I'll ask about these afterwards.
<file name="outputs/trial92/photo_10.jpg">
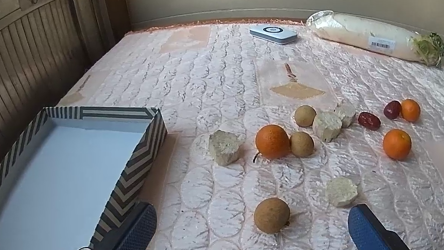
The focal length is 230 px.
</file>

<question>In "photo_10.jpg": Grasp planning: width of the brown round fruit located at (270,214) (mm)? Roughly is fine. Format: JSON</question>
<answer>{"answer_mm": 28}</answer>
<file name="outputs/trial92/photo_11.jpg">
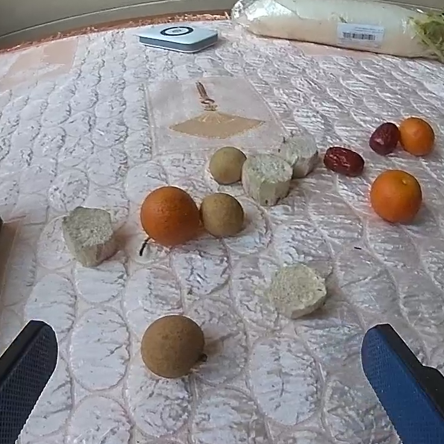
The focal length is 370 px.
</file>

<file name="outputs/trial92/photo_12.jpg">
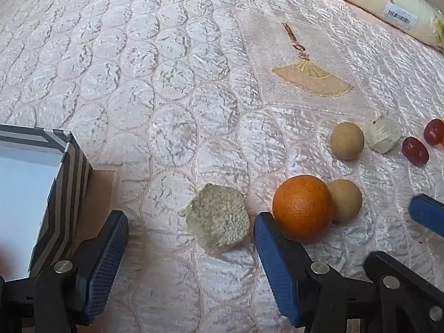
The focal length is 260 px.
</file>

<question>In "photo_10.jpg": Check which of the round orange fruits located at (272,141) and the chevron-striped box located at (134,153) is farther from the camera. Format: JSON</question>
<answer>{"answer": "round orange fruits"}</answer>
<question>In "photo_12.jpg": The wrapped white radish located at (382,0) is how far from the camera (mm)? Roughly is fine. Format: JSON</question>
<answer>{"answer_mm": 241}</answer>
